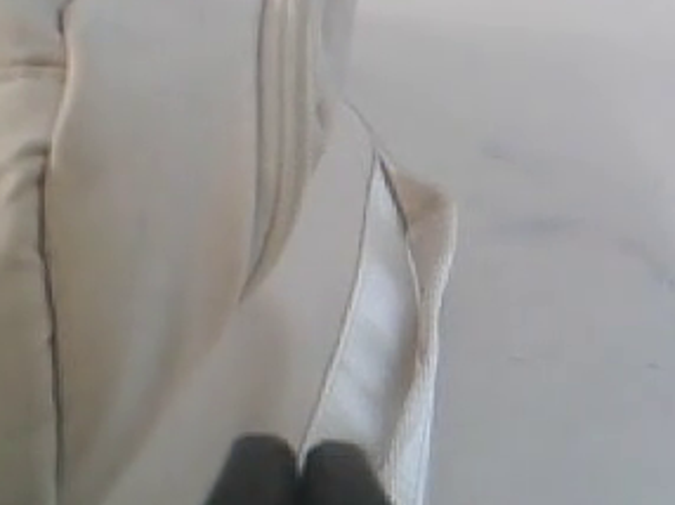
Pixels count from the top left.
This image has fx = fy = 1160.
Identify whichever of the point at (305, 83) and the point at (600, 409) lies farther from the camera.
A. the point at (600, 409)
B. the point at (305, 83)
A. the point at (600, 409)
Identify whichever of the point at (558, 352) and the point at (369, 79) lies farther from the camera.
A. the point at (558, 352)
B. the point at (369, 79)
B. the point at (369, 79)
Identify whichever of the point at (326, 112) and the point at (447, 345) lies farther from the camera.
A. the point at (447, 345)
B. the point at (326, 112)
A. the point at (447, 345)
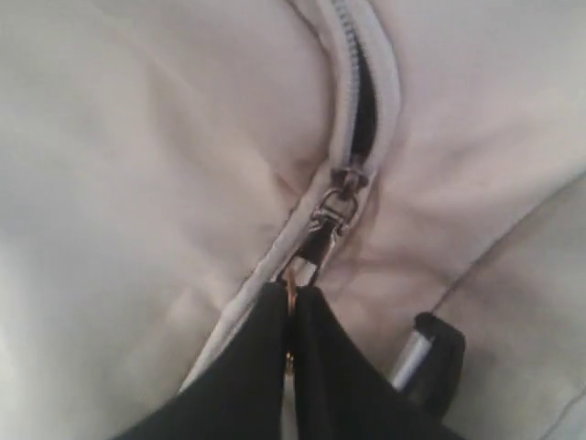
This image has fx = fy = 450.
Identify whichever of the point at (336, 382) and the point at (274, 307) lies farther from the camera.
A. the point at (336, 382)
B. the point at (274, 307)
B. the point at (274, 307)
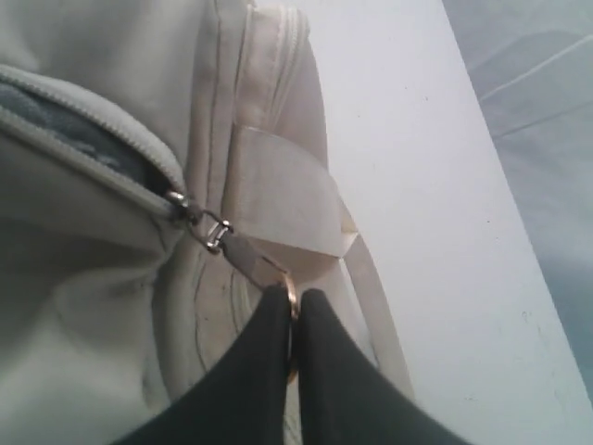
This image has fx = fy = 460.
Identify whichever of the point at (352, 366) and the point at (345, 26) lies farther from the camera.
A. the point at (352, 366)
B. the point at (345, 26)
B. the point at (345, 26)
